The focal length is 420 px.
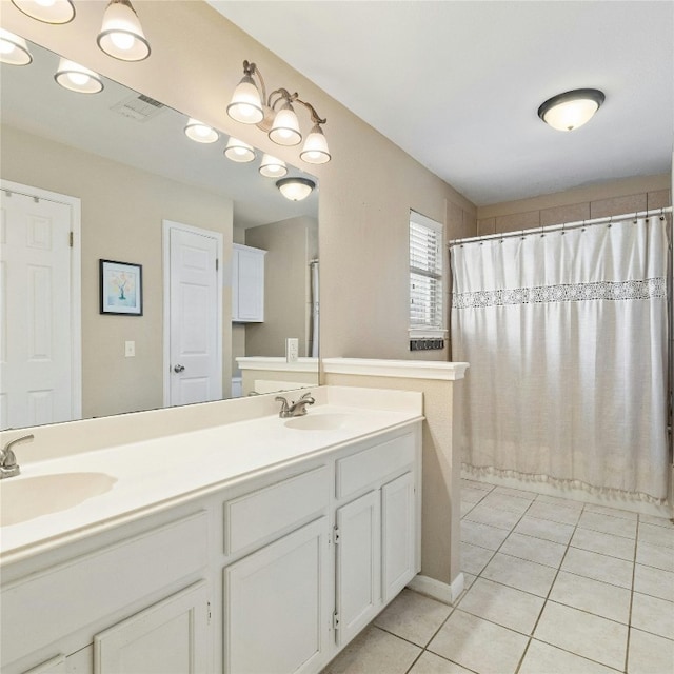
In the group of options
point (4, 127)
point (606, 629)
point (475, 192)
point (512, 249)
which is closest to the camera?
point (4, 127)

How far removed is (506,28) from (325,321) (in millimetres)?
1563

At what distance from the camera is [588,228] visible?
2977 millimetres

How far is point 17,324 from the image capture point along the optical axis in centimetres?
118

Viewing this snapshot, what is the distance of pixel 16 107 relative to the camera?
1204mm

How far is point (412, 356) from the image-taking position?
3.12 metres

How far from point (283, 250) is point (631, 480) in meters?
2.75

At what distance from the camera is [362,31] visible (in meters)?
1.86

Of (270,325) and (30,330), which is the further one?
(270,325)

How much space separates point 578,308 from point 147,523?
3060mm

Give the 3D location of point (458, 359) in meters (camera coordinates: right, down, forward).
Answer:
(1.02, 0.19, 3.56)

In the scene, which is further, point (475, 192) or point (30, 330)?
point (475, 192)

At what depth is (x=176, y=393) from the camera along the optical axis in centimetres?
159

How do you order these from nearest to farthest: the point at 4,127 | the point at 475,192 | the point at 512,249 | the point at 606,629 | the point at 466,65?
the point at 4,127, the point at 606,629, the point at 466,65, the point at 512,249, the point at 475,192

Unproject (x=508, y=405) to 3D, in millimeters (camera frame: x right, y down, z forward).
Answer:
(1331, 536, 3289)

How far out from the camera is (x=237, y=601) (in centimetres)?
109

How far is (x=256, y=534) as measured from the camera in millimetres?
1136

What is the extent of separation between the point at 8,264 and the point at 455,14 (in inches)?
75.2

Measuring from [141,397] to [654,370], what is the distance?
3025 millimetres

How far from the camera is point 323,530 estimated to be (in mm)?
1366

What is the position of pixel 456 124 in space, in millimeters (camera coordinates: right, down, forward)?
(754, -1339, 2670)

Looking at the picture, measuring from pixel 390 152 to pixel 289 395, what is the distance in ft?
6.03

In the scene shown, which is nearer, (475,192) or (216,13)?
(216,13)
